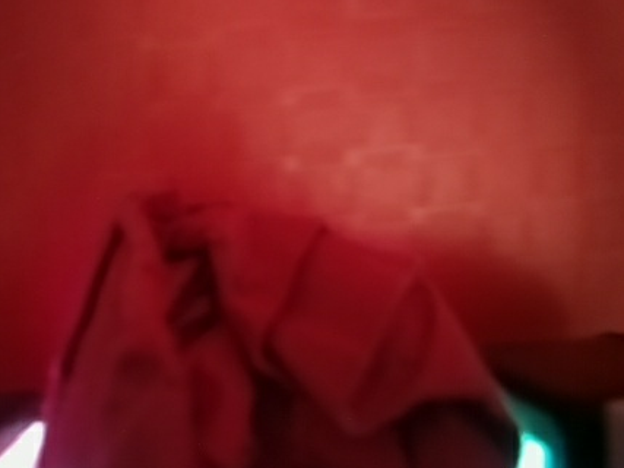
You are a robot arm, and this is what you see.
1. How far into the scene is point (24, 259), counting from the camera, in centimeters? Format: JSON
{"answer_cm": 6.1}
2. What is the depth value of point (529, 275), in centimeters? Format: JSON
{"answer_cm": 7.4}
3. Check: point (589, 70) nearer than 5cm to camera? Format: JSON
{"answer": false}
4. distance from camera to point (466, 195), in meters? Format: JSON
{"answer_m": 0.070}
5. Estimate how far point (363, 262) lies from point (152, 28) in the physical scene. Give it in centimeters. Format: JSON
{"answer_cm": 4.0}
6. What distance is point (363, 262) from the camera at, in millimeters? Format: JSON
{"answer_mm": 63}
